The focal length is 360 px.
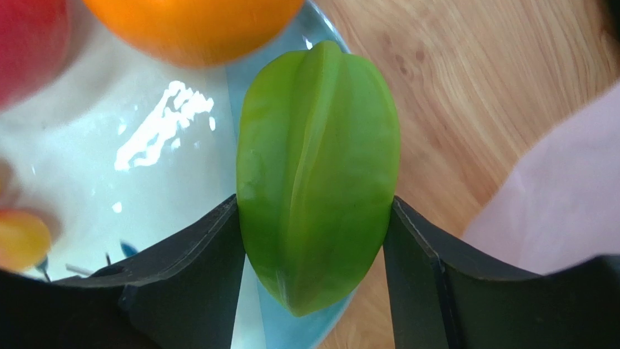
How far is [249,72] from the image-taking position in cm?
15.2

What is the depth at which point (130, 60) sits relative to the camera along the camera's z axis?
144 mm

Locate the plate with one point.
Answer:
(153, 132)

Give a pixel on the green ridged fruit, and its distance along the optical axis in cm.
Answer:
[318,132], 10.4 cm

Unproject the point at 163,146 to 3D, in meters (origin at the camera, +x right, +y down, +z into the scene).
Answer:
(-0.061, -0.012, 0.148)

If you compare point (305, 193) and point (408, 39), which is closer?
point (305, 193)

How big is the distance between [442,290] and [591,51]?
0.195 m

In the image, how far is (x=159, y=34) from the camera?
0.308 ft

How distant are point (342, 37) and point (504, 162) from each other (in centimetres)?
10.6

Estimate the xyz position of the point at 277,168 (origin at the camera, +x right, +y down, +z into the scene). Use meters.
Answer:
(-0.010, -0.002, 0.111)

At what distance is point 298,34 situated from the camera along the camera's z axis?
153 millimetres

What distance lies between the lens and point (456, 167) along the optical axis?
18.1cm

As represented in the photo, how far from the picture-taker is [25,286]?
4.1 centimetres

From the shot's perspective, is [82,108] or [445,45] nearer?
[82,108]

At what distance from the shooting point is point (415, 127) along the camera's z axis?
0.576ft

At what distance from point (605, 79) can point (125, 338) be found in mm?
248

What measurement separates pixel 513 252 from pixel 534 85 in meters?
0.089

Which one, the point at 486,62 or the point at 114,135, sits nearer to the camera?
the point at 114,135

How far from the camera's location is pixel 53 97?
139 millimetres
